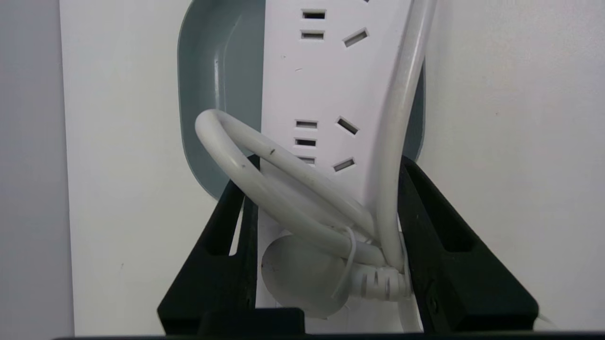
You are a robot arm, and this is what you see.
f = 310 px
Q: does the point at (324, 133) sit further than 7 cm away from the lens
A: Yes
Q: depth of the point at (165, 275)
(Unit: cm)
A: Around 23.7 cm
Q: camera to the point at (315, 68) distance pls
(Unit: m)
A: Around 0.118 m
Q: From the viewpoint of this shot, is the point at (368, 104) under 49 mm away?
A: No
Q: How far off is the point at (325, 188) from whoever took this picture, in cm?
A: Around 11.2 cm
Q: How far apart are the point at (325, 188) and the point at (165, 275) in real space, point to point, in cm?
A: Around 18.6 cm
